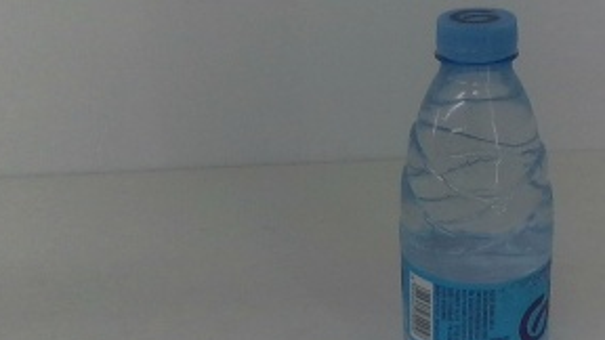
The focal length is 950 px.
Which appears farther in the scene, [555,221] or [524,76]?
[524,76]

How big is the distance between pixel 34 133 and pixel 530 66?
336 millimetres

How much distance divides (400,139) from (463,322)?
0.265 metres

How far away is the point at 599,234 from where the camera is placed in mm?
543

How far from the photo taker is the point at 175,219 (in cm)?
59.5

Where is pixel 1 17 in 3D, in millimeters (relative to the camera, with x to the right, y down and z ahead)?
(-190, -97, 622)

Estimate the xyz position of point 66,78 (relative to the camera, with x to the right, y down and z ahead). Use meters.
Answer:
(-0.154, -0.060, 0.639)

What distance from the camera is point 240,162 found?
0.663 m

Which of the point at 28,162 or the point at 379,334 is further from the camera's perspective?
the point at 28,162

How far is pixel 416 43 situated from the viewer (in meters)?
0.618

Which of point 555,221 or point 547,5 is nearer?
point 555,221

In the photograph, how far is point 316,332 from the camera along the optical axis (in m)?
0.478

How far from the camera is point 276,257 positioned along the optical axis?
0.549m

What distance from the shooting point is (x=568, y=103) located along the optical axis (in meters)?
0.632

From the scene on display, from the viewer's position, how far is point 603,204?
1.894 feet

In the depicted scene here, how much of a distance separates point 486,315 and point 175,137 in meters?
0.318

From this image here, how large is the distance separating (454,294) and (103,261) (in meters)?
0.237

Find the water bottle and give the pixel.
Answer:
[477,206]
